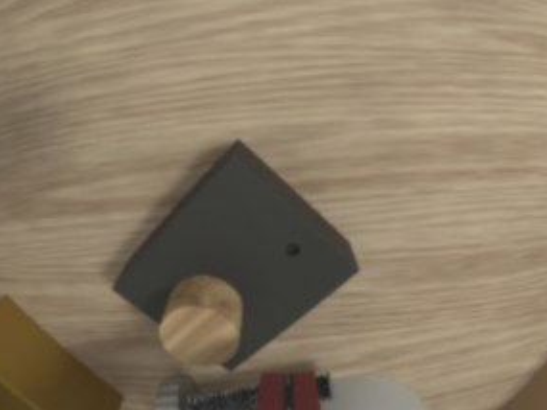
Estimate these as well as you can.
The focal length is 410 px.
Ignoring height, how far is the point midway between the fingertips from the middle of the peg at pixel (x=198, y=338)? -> 3.3cm
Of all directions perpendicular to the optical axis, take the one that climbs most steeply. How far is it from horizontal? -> 23°
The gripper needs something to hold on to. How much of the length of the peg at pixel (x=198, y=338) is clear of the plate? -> 2.0cm
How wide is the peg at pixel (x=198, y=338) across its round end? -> 3.0cm
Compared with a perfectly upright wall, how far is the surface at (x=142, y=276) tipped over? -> 90°
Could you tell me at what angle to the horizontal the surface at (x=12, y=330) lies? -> 90°
